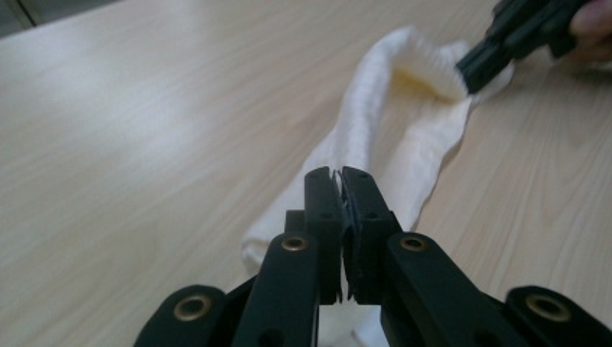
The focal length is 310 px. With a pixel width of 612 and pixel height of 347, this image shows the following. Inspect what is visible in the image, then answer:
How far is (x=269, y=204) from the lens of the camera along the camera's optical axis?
0.196 m

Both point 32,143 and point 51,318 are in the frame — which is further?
point 32,143

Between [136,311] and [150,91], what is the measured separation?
0.193m

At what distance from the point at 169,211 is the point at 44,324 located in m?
0.078

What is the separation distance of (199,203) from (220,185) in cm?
1.7

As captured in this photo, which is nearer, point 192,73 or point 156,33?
point 192,73

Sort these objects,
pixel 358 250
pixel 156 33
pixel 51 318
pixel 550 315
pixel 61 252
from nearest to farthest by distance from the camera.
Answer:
pixel 550 315 → pixel 358 250 → pixel 51 318 → pixel 61 252 → pixel 156 33

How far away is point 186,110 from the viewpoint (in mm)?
257

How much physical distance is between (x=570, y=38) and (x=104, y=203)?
33.9 cm

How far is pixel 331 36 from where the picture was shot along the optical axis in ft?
1.117

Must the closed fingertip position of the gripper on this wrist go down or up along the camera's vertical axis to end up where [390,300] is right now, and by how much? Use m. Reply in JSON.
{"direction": "down", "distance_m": 0.022}

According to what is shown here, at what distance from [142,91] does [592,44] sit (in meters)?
0.362

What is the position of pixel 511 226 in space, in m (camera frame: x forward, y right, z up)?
(0.183, 0.121, -0.031)

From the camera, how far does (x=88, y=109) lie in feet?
0.858

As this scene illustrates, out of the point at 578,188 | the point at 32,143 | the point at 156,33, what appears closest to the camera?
the point at 578,188

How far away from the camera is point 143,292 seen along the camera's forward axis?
6.35 inches

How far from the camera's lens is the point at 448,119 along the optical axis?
0.801 ft

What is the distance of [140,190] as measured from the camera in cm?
20.4

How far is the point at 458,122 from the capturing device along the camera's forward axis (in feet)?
0.792

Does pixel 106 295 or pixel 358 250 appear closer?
pixel 358 250

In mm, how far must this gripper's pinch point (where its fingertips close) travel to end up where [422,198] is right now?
102

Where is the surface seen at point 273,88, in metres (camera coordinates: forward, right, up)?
(0.276, -0.029, 0.075)

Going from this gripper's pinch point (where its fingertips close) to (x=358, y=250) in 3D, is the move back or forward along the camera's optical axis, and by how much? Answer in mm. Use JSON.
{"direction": "back", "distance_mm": 37}

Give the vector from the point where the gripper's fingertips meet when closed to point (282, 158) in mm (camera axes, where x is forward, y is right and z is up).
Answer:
(108, -27, 18)

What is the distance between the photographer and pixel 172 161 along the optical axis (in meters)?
0.220

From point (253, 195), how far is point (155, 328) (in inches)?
5.84

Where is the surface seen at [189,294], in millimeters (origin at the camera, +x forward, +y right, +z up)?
(60, -22, -23)
